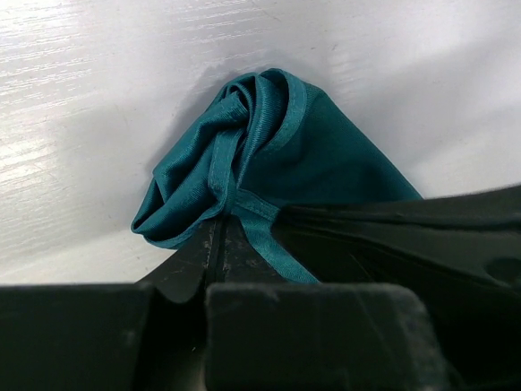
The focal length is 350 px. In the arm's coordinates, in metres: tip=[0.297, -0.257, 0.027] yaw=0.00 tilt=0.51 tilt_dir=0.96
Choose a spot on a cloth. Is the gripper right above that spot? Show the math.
Cloth: at (273, 144)
Going straight down, the gripper lands at: (213, 200)
Gap right in the picture: about 0.019 m
Gap up in the picture: about 0.034 m
Picture right, in the arm's axes = (cos(yaw), sin(yaw)) = (cos(0.00), sin(0.00)) = (1.000, 0.000)
Picture up, in the arm's axes = (-sin(yaw), cos(yaw)) = (0.000, 1.000)
Move = gap right * picture right + gap up * picture up = 0.019 * (1.000, 0.000) + 0.034 * (0.000, 1.000) = (0.019, 0.034) m
Target = tip + move = (0.297, -0.257) + (0.019, 0.034) = (0.316, -0.223) m
Distance to move = sqrt(0.019^2 + 0.034^2) = 0.039 m
Lined up (within 0.02 m)? 0.039 >= 0.02, so no
